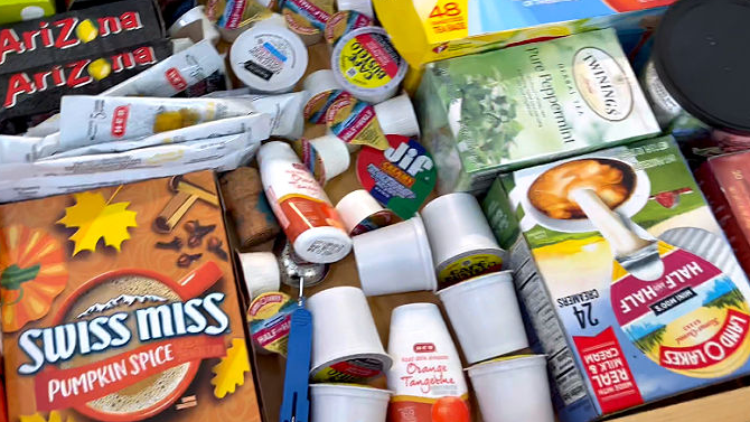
(1) What is the maximum extent of the green herbal tea box at 530,108, in centimeters?
Solution: 12.4
